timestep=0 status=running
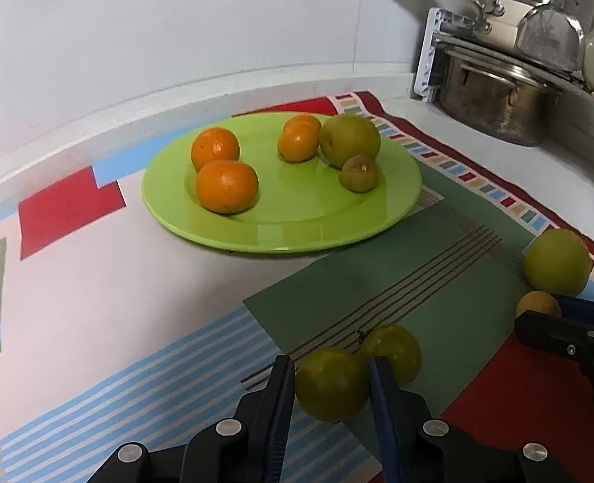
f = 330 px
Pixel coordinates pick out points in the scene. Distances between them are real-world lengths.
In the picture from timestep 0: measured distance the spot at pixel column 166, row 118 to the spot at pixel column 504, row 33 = 44.7 cm
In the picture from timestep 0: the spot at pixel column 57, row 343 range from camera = 14.9 cm
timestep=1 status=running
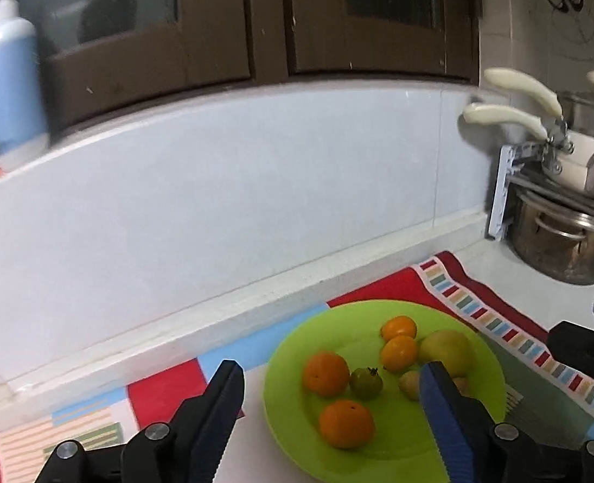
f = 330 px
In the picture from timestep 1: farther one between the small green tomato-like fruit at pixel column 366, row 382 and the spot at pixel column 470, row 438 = the small green tomato-like fruit at pixel column 366, row 382
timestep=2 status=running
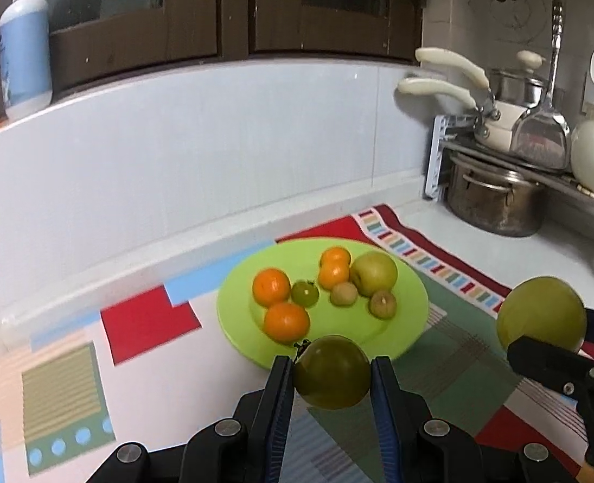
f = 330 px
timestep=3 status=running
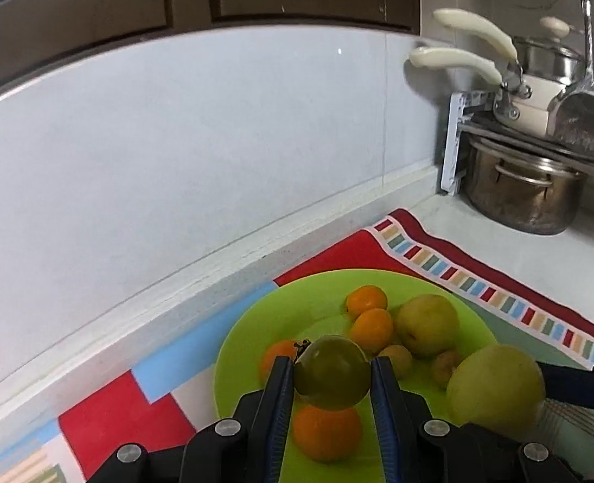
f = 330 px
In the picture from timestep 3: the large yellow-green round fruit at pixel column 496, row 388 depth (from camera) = 11.2 cm
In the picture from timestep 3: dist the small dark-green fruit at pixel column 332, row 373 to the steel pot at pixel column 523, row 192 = 40.2 cm
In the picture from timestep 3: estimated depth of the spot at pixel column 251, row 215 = 30.6 cm
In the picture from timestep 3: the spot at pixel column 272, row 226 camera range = 32.7 cm
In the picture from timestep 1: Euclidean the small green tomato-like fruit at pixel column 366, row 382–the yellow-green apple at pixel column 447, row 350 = 7.6 cm
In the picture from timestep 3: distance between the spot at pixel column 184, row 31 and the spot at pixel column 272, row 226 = 21.2 cm
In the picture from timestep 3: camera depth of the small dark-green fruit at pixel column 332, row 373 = 10.5 cm
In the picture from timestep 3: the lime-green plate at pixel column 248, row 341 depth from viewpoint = 25.7 cm
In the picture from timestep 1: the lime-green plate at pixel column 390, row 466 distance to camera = 19.9 cm
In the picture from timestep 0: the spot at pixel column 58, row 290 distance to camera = 18.0 cm
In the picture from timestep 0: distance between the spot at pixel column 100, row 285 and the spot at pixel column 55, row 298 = 3.7 cm
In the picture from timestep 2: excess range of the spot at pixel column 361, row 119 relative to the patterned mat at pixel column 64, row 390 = 22.1 cm
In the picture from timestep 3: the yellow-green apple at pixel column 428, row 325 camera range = 21.9 cm
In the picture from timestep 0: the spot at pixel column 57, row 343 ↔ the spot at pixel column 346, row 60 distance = 45.7 cm
